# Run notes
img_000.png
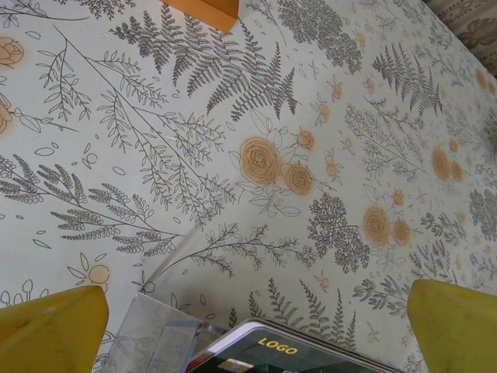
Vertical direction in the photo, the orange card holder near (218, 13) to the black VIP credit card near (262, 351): down.
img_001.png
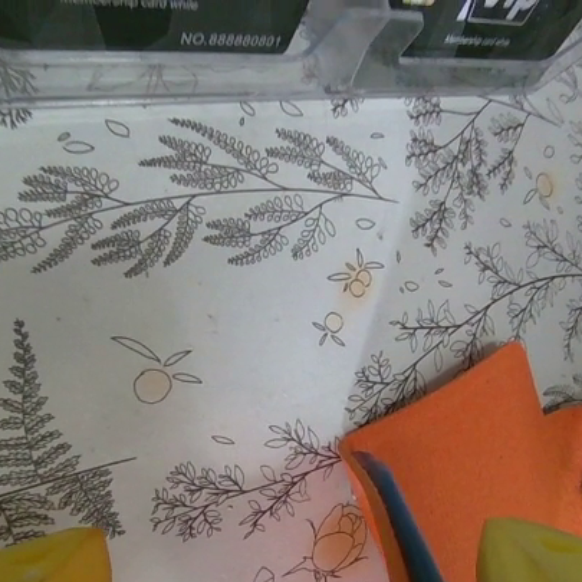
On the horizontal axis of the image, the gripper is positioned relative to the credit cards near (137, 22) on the right.
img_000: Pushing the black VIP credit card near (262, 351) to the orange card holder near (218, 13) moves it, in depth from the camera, farther
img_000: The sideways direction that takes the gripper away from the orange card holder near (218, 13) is right.
